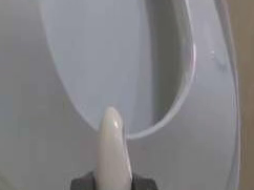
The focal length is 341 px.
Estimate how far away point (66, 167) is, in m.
0.278
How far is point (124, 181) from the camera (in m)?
0.178
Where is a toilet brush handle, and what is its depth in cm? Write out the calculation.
Position in the image: (112, 167)
Edges: (96, 167), (131, 167)
Span in the image = 131 − 96 = 35 px
Physical span ≈ 1.9 cm
Depth = focal length × physical span ÷ span in the image = 341 × 1.9 ÷ 35 = 18.5 cm
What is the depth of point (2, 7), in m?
0.236
